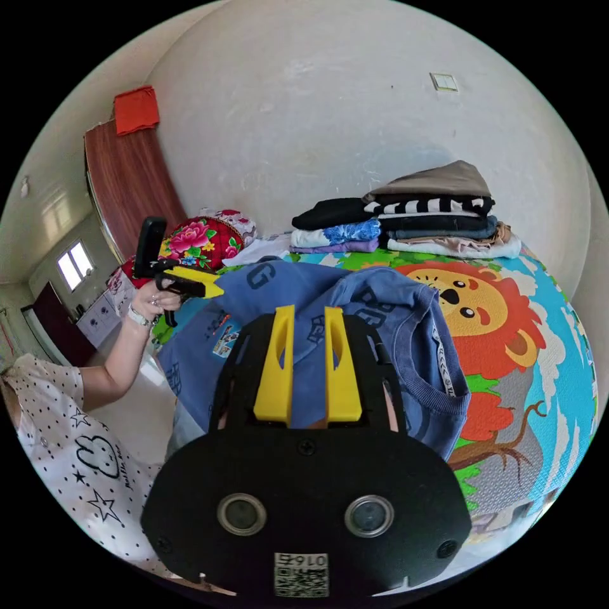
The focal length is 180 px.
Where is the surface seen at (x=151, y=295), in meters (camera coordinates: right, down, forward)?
(-0.264, -0.024, 0.236)

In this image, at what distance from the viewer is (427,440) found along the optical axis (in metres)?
0.142

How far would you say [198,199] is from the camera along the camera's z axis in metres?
1.112

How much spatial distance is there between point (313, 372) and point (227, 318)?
29.6 centimetres

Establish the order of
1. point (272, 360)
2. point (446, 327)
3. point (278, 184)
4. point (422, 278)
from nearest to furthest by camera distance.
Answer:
point (272, 360), point (446, 327), point (422, 278), point (278, 184)

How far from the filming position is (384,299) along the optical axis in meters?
0.311

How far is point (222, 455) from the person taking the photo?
40 millimetres

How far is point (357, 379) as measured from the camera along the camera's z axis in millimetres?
72

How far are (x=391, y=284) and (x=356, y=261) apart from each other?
0.248 metres

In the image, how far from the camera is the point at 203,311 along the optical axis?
54.0 cm

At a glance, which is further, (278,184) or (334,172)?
(278,184)

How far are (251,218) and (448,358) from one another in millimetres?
1242

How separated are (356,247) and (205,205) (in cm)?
127.1

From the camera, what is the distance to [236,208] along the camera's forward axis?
1.058 meters

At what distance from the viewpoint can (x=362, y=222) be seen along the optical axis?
52.4 cm

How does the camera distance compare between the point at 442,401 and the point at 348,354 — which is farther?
the point at 442,401

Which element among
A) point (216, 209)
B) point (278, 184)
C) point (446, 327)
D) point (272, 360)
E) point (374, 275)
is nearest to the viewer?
point (272, 360)

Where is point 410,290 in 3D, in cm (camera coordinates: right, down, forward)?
(18.5, -3.4, 28.9)

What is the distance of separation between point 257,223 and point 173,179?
3.266 feet

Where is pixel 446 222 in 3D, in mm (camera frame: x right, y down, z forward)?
(383, -238, 368)

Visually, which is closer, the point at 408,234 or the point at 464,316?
the point at 464,316

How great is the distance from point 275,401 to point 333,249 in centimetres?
62.4

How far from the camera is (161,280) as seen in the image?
21.5cm
